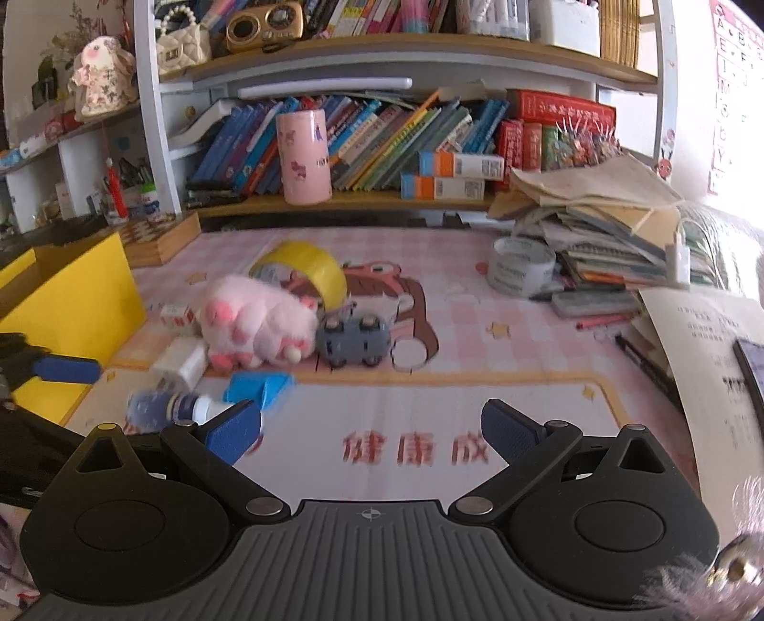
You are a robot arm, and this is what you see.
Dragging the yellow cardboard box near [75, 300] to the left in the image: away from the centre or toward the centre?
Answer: away from the centre
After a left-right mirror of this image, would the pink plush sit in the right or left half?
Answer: right
